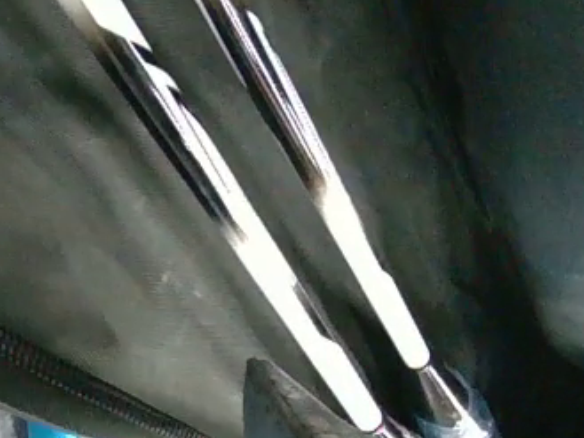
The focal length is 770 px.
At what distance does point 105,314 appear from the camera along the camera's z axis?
0.449 feet

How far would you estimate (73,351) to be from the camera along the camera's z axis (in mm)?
135

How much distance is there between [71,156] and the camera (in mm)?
124

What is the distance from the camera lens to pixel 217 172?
0.449 ft

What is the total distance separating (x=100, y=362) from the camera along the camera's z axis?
0.139m

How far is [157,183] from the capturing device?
0.447ft

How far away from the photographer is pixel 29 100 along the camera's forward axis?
0.117m

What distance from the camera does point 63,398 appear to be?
0.129 meters
